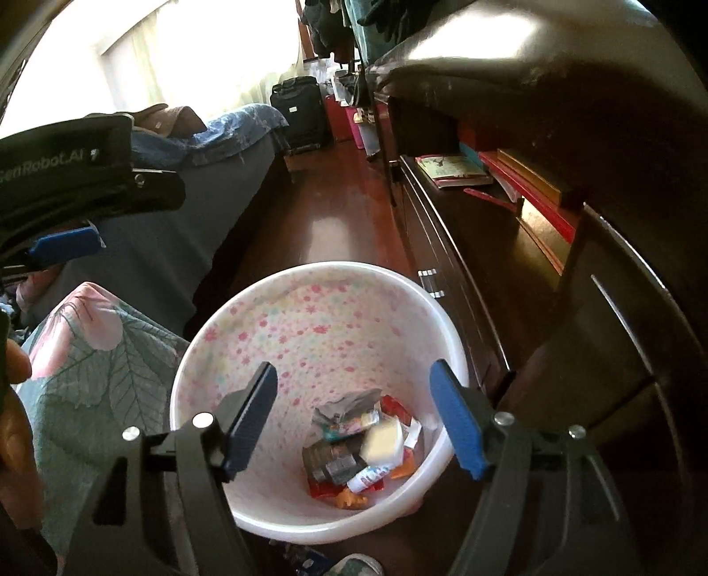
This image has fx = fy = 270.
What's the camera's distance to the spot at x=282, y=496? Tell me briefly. Its depth is about 8.1 in.
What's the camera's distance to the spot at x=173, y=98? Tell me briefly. Its depth is about 73.4 in.
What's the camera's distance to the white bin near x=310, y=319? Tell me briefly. Its depth is about 11.1 in.
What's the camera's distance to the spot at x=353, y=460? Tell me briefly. Its depth is about 11.8 in.
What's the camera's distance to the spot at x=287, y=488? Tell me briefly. Its depth is about 9.3 in.
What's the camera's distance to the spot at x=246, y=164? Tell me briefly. Its depth is about 45.6 in.
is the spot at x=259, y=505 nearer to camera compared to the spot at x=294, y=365 Yes
